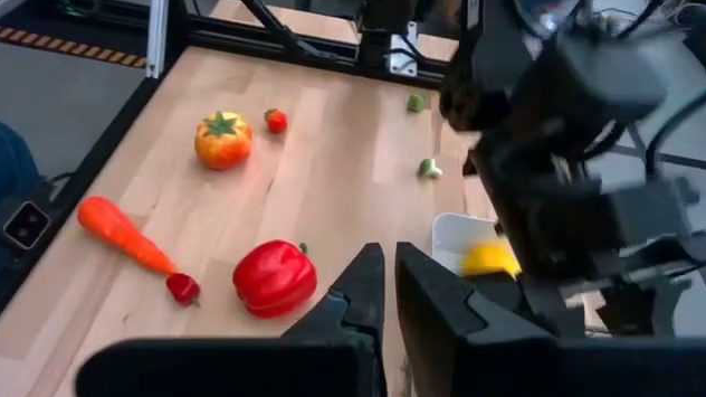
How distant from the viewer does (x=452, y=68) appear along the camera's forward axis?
315 mm

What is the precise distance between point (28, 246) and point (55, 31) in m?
0.454

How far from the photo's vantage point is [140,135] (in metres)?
0.548

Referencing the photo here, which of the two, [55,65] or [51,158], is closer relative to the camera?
[51,158]

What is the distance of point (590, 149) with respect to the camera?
0.744 ft

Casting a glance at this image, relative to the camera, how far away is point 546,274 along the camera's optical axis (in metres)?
0.225

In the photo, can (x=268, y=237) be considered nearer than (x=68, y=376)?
No

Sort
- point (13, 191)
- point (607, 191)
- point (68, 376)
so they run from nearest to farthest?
point (607, 191), point (68, 376), point (13, 191)

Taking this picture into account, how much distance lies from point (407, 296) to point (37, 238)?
0.503m

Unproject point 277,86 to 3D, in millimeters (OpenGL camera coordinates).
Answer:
(-136, 202, -658)

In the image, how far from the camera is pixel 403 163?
584mm

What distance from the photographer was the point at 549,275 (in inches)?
8.81

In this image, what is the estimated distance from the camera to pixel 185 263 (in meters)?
0.440

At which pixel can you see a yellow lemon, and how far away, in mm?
[489,258], 441 mm

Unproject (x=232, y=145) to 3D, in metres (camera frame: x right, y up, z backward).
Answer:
(-0.162, 0.071, -0.491)

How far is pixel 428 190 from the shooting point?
557 millimetres

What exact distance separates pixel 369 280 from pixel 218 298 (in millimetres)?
390

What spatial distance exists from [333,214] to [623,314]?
0.347 m
